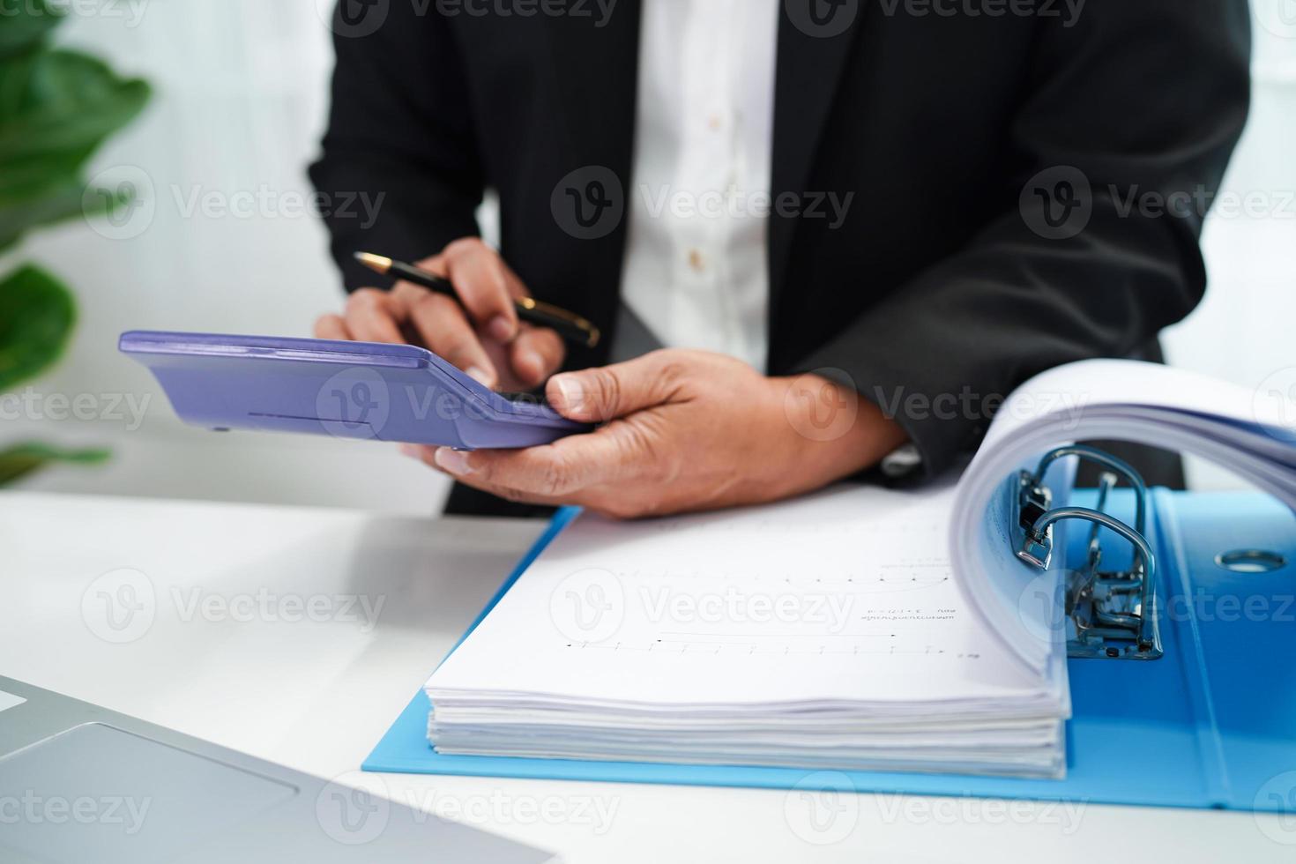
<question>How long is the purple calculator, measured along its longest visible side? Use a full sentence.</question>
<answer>End to end, the purple calculator spans about 6.5 inches.</answer>
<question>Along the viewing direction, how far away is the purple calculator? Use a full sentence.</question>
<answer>The purple calculator sits 21.3 inches from the camera.</answer>
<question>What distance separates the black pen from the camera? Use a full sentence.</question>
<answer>By my estimate, the black pen is 29.3 inches from the camera.</answer>
